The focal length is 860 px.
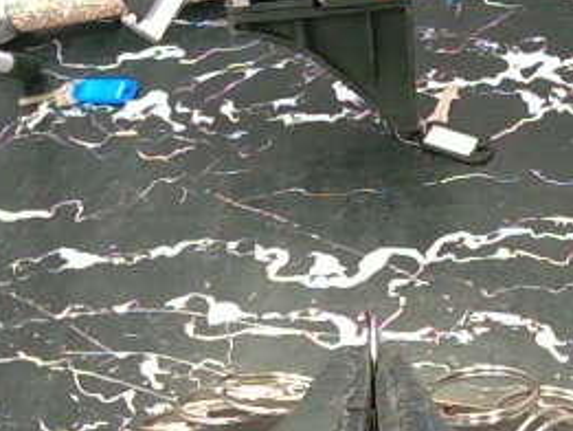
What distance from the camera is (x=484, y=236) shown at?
461 mm

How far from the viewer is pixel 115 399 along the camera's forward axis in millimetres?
466

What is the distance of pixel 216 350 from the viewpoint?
0.466 meters

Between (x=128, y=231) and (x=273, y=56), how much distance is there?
6.34 inches

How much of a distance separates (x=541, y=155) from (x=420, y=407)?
1.316 feet

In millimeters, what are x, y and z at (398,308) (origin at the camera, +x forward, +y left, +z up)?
(449, -59, -49)

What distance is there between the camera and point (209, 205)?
53.2 centimetres

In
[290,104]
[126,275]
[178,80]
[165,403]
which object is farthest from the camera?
[178,80]

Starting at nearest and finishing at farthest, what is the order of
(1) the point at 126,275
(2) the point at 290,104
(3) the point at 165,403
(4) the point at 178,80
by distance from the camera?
(3) the point at 165,403, (1) the point at 126,275, (2) the point at 290,104, (4) the point at 178,80

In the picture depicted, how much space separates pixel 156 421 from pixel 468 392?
16.2 centimetres

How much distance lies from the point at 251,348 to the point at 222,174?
130 mm

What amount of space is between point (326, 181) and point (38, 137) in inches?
8.62

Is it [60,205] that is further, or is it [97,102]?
[97,102]

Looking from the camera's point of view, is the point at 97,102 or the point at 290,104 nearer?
the point at 290,104

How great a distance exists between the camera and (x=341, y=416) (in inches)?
4.30

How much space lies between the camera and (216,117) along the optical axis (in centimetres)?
57.9

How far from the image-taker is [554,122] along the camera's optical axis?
0.497 meters

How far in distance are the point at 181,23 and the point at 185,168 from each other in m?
0.146

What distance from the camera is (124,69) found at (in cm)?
63.8

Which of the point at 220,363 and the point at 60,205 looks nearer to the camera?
the point at 220,363

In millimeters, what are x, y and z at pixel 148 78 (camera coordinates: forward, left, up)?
(623, 95, 95)

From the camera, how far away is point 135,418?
0.454m

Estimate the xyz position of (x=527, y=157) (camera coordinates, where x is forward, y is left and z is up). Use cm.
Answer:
(48.7, -13.9, 3.4)
